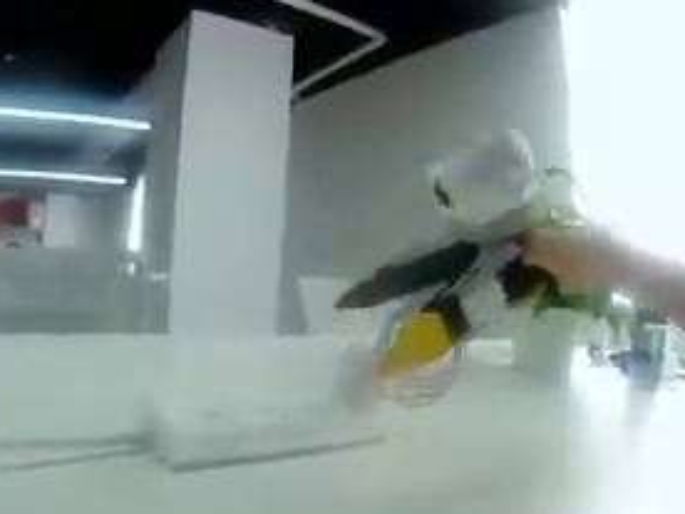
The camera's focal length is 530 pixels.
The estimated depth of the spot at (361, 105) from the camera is 3579 millimeters.
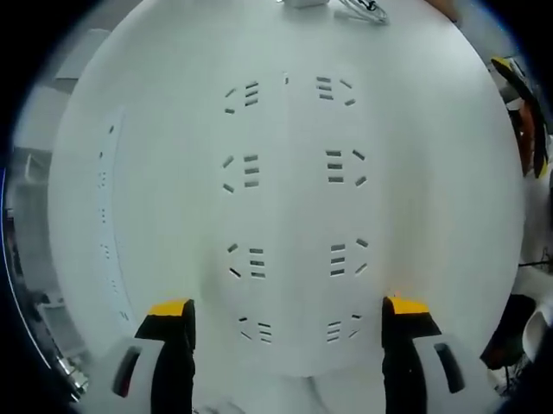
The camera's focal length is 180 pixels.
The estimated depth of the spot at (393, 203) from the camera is 106 millimeters.
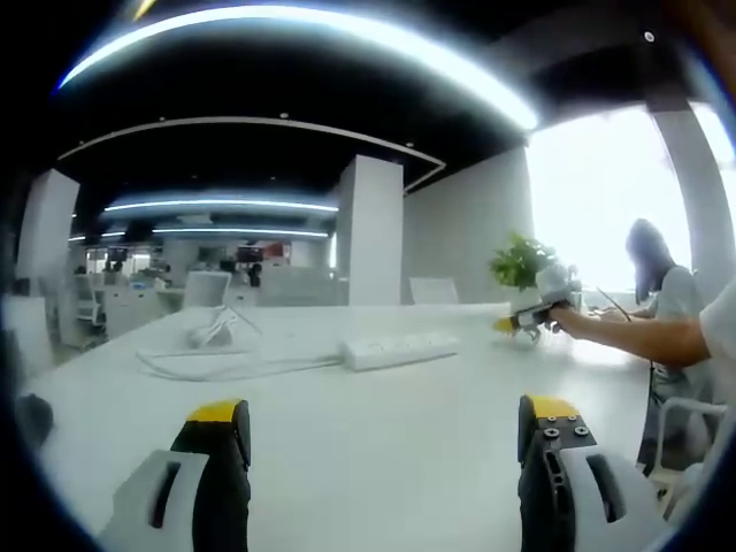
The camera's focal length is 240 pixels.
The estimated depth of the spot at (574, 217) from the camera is 1574 millimeters.
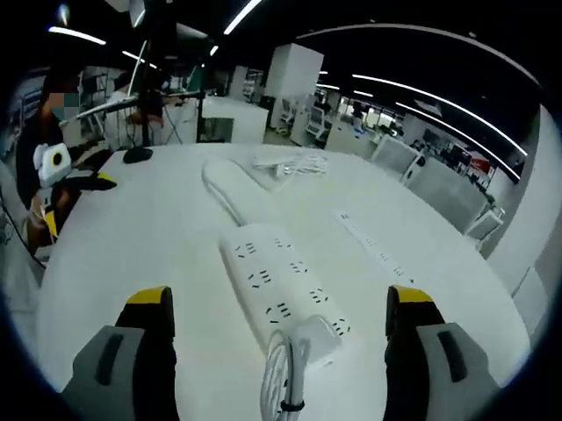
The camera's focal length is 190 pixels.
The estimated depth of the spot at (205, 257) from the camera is 226 millimeters.
